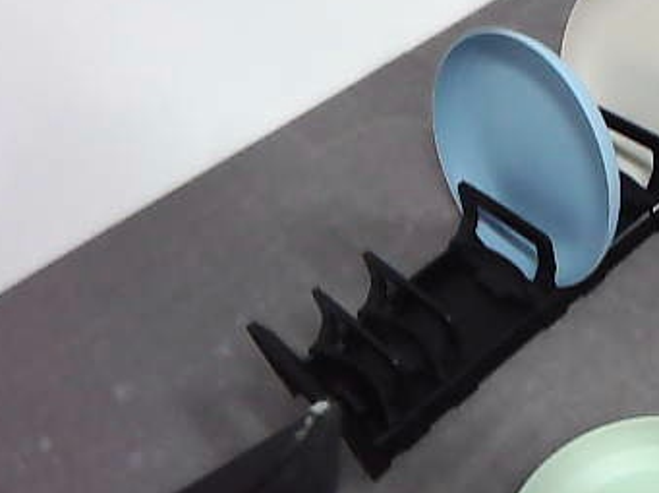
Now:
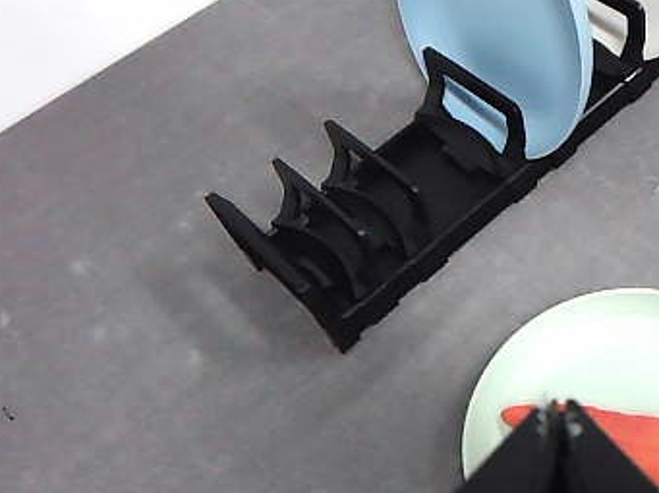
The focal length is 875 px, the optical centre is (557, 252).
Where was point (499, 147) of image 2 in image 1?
[530, 275]
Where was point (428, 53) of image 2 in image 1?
[462, 187]
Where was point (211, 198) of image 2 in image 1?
[252, 327]
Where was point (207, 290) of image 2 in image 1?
[244, 416]
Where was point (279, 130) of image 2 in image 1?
[319, 257]
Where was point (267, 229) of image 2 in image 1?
[304, 356]
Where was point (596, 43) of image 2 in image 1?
[623, 176]
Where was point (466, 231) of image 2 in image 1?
[497, 357]
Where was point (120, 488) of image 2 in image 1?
out of view
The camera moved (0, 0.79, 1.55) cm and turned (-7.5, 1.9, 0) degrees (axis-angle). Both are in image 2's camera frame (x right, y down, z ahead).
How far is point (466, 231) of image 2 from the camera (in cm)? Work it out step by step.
Match in image 1: (497, 357)
Lens distortion: small
With the camera's turn undone = (497, 357) rotated by (7.5, -1.9, 0) degrees = (468, 242)
Parallax in y = 242 - 231 = 11 px
Pixels from centre = 242 - 252 = -10 px
Depth = (focal length * move down - pixels from centre * move ahead) / parallax = (875 * 0.79 - (-10) * 1.55) / 11 = (691.25 - (-15.5)) / 11 = 706.75 / 11 = 64.2 cm
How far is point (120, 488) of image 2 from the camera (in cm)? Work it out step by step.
Match in image 1: out of view, so can't triangulate
Depth by eye: about 56.3 cm
